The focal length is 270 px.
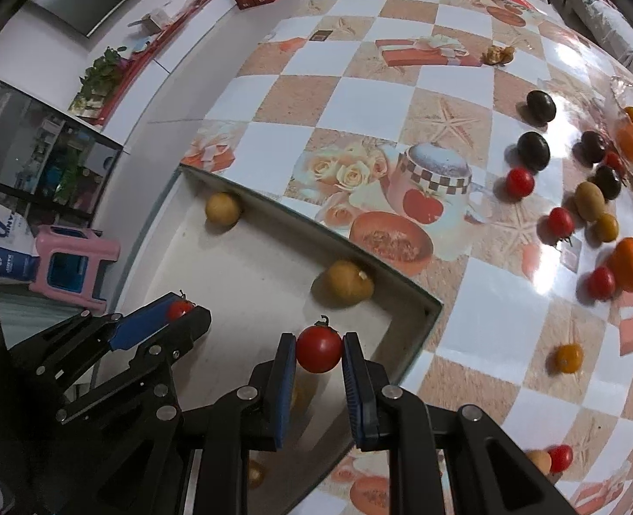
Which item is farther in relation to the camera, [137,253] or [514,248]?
[137,253]

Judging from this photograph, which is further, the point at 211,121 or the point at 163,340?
the point at 211,121

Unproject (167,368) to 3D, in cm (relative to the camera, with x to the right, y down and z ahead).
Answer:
(-7.1, 5.1, 10.4)

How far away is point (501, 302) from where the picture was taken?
133 millimetres

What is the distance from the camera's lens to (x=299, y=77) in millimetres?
215

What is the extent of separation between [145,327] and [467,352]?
0.646 feet

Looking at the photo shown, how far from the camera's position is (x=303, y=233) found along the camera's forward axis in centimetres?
17.1

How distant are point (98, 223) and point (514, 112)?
1.818 metres

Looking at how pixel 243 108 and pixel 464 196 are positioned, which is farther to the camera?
pixel 243 108

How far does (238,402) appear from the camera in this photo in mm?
67

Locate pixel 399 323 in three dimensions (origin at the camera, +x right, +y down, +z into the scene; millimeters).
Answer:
(49, 38, 148)

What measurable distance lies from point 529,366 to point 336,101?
0.243 metres

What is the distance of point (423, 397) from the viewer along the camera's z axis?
5.34 inches

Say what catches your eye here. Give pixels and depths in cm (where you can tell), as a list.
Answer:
- pink stool [74,260]
- small yellow-orange fruit [568,358]
- checked orange-and-white cloth [368,91]: 19.0 cm

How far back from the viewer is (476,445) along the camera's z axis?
0.149 ft

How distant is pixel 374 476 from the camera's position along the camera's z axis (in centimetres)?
13.1

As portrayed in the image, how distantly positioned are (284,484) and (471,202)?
23.4cm

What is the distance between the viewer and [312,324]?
0.162 metres
